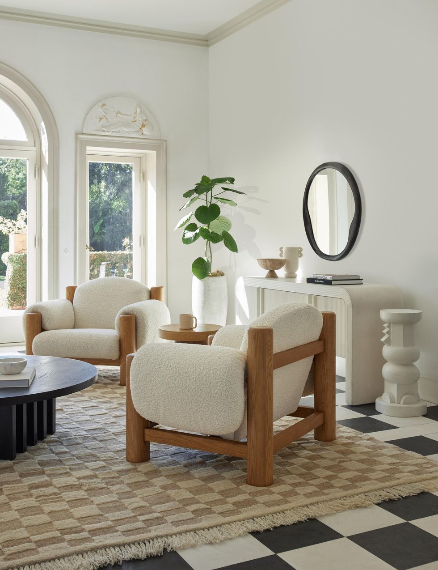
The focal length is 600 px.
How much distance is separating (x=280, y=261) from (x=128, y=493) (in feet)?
9.87

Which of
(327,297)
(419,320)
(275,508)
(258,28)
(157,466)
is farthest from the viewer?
(258,28)

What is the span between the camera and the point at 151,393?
99.1 inches

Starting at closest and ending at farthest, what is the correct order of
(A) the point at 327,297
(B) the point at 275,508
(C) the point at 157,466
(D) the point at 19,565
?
(D) the point at 19,565 < (B) the point at 275,508 < (C) the point at 157,466 < (A) the point at 327,297

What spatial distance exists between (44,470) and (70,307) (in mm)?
2242

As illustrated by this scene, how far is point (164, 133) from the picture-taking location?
655 cm

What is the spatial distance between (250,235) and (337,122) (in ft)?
5.37

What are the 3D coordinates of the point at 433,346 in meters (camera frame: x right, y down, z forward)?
(1.36, 0.39, 3.80)

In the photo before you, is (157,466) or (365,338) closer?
(157,466)

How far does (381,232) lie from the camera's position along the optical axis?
4.22 m

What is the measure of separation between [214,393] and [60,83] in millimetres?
4665

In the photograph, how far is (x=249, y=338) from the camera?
2.38 meters

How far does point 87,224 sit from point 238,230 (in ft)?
5.36

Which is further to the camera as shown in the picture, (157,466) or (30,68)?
(30,68)

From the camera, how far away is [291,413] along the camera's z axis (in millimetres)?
2910

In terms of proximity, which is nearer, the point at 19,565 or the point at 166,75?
the point at 19,565

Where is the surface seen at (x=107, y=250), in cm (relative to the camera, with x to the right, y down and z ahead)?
(-123, -38, 661)

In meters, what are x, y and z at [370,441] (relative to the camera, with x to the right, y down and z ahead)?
(0.76, 0.79, 3.01)

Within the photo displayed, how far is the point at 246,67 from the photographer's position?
6.00 m

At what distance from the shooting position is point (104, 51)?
6211 mm

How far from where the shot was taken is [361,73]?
4.39 meters

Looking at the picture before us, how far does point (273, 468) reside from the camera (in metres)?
2.53

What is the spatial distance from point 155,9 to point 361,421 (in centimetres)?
447
